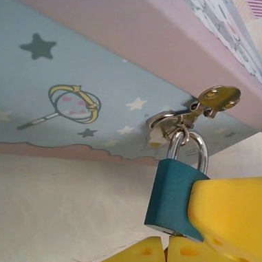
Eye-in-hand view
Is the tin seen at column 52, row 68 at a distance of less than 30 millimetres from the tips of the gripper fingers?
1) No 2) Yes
1
